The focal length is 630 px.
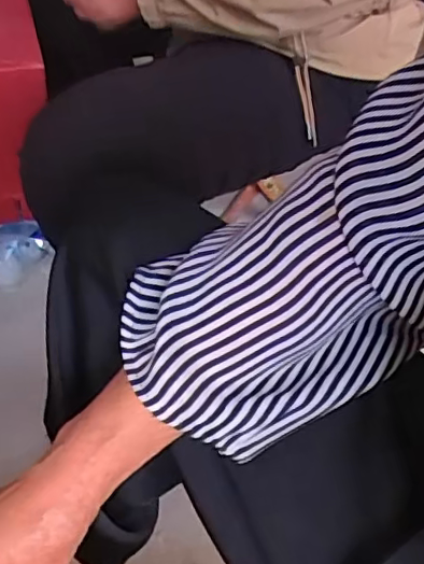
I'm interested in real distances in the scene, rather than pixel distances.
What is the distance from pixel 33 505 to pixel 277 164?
1.739ft

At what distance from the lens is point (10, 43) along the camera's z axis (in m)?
0.814

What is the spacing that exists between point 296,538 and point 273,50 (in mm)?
544

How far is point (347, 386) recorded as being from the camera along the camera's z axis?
356 mm

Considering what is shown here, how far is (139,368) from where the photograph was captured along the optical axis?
35.7 cm

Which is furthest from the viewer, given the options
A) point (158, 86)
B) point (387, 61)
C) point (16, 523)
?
point (387, 61)

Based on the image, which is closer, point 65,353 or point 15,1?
point 65,353

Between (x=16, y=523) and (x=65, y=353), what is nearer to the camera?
(x=16, y=523)

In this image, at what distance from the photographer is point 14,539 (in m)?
0.346

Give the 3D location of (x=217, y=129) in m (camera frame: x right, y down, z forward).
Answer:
(0.007, -0.175, 0.720)

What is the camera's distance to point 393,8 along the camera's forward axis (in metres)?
0.717

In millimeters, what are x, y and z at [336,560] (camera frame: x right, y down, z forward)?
(70, 158, 359)

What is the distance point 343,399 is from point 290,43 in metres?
0.490

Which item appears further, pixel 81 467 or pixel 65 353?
pixel 65 353

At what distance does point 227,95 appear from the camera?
712 mm

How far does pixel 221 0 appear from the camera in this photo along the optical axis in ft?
2.112

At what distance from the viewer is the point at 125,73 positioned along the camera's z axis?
25.67 inches

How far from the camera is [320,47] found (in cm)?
73.0

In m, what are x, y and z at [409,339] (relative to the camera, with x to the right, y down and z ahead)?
(0.114, 0.033, 0.365)

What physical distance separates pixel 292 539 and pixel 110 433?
0.123 m

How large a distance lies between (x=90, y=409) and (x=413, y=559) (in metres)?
0.193

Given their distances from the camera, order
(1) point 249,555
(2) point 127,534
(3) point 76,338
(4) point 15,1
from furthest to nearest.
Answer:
(4) point 15,1
(2) point 127,534
(3) point 76,338
(1) point 249,555

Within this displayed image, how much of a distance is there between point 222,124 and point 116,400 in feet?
1.463
